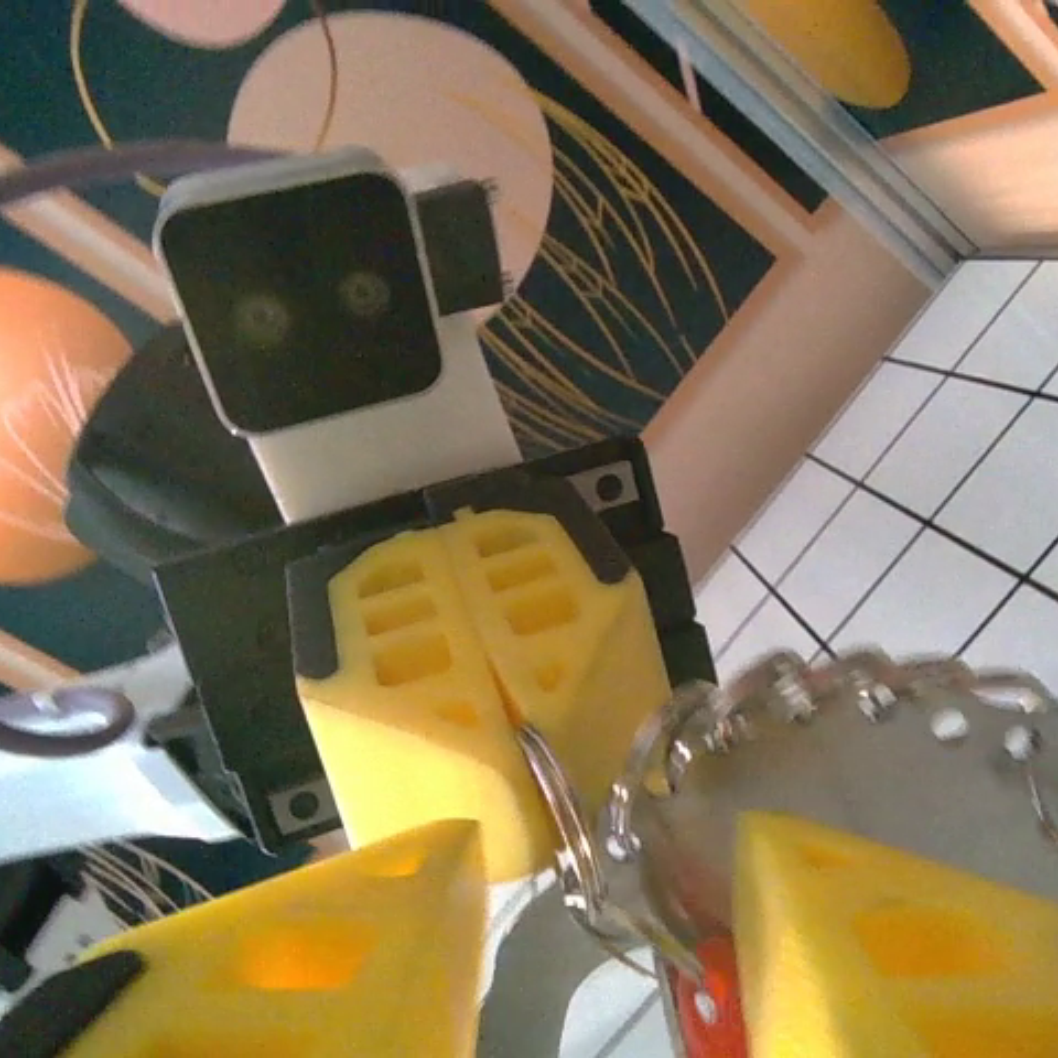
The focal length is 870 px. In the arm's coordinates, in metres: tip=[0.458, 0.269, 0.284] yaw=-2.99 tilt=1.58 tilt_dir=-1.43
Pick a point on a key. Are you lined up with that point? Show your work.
Key: at (715, 1019)
Where the gripper would land if lowered vertically: (721, 930)
Error right in the image: about -0.010 m
Error up in the image: about -0.003 m
Image right, in the arm's axes = (cos(yaw), sin(yaw)) = (cos(-2.99), sin(-2.99)) = (-0.989, -0.151)
Image up, in the arm's axes = (-sin(yaw), cos(yaw)) = (0.151, -0.989)
Move = error right * image right + error up * image up = -0.010 * (-0.989, -0.151) + (-0.003) * (0.151, -0.989) = (0.009, 0.004) m
Target = tip + move = (0.458, 0.269) + (0.009, 0.004) = (0.467, 0.273) m
Length of the move = sqrt(0.009^2 + 0.004^2) = 0.010 m
Lined up (within 0.02 m)? 0.010 < 0.02, so yes
